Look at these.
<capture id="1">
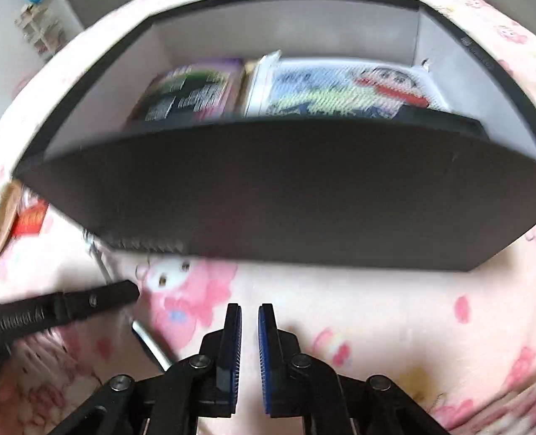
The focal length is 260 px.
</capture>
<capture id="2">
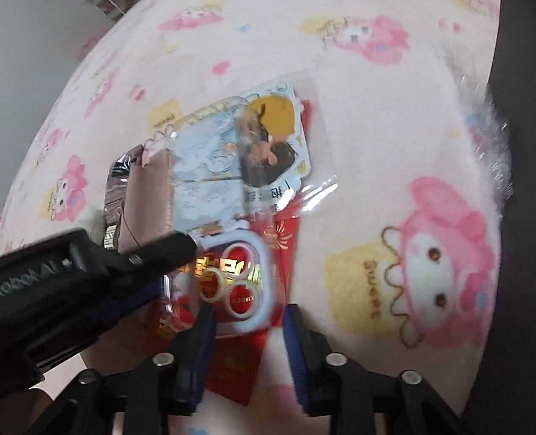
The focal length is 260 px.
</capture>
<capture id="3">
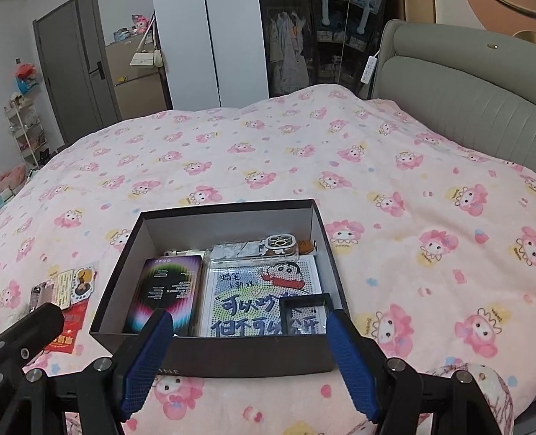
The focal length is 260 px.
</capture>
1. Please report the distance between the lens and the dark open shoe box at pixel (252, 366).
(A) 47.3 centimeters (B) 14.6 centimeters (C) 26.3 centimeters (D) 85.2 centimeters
C
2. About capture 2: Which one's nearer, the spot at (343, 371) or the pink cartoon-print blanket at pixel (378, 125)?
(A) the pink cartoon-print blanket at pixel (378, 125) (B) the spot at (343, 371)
B
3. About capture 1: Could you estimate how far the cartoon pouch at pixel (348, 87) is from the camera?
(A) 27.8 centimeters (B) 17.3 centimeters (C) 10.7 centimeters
B
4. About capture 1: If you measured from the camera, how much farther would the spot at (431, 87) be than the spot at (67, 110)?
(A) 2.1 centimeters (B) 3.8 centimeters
B
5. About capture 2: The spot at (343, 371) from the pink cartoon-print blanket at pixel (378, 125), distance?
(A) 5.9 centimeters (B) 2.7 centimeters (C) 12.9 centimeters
C
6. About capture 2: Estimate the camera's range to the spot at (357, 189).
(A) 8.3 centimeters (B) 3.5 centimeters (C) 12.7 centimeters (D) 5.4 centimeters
C
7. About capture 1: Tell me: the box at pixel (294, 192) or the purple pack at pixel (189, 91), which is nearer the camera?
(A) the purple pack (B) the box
B
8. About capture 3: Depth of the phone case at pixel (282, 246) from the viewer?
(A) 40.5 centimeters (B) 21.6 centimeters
A
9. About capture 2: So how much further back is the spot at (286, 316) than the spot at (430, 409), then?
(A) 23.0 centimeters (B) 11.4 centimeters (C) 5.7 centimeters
C
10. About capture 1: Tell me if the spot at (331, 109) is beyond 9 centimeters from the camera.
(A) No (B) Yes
B
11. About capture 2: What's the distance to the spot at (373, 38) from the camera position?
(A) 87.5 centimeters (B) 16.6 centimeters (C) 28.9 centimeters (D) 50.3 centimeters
B
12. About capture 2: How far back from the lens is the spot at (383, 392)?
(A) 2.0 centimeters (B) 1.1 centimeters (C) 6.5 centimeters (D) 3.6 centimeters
C
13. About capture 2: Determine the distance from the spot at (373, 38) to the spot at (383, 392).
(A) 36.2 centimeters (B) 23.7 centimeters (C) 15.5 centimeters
B
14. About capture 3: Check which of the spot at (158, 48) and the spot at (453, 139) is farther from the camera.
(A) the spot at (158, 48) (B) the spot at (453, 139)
A
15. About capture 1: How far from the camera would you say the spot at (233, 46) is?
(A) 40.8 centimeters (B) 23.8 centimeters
B
